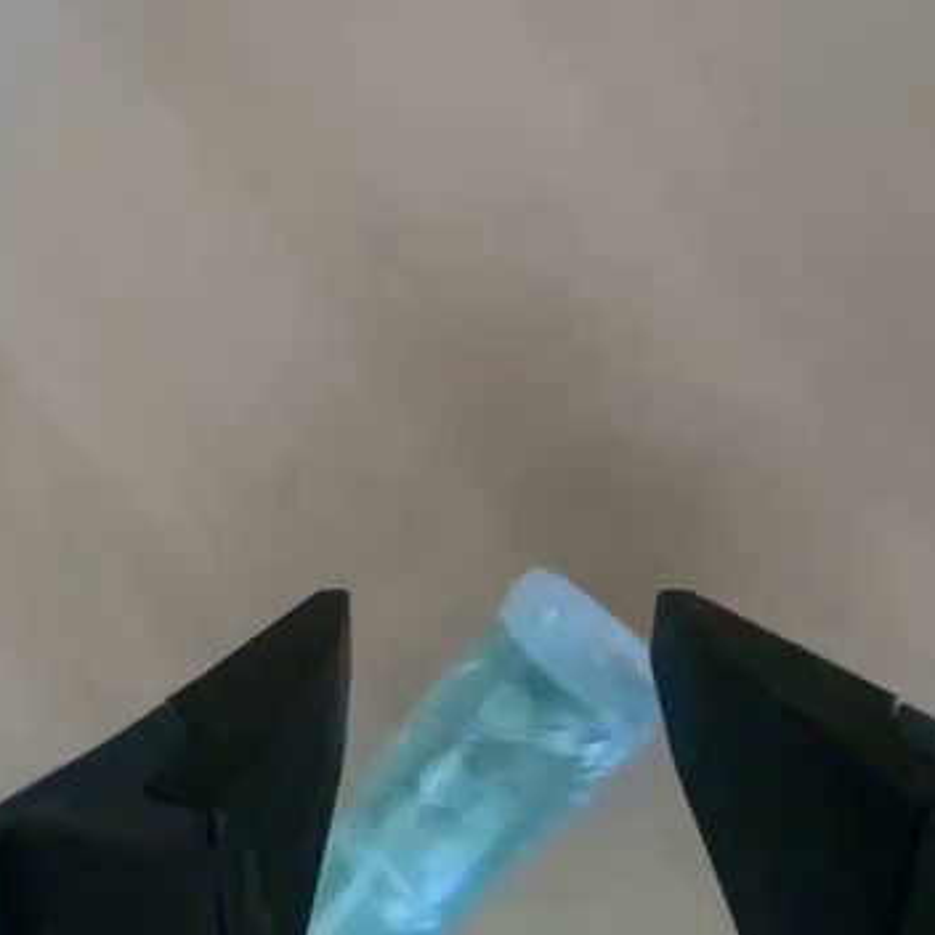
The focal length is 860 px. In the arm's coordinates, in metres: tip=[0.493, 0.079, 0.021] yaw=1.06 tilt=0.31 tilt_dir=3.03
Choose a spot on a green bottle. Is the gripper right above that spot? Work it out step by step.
Green bottle: at (482, 758)
Where the gripper would land: (532, 579)
Gap right in the picture ≈ -0.008 m
Gap up in the picture ≈ -0.027 m
Picture right, in the arm's axes = (cos(yaw), sin(yaw)) = (cos(1.06), sin(1.06)) = (0.489, 0.872)
Picture up, in the arm's axes = (-sin(yaw), cos(yaw)) = (-0.872, 0.489)
Move = gap right * picture right + gap up * picture up = -0.008 * (0.489, 0.872) + (-0.027) * (-0.872, 0.489) = (0.020, -0.020) m
Target = tip + move = (0.493, 0.079) + (0.020, -0.020) = (0.513, 0.059) m
Length of the move = sqrt(0.020^2 + (-0.020)^2) = 0.028 m
Lined up (within 0.02 m)? 0.028 >= 0.02, so no
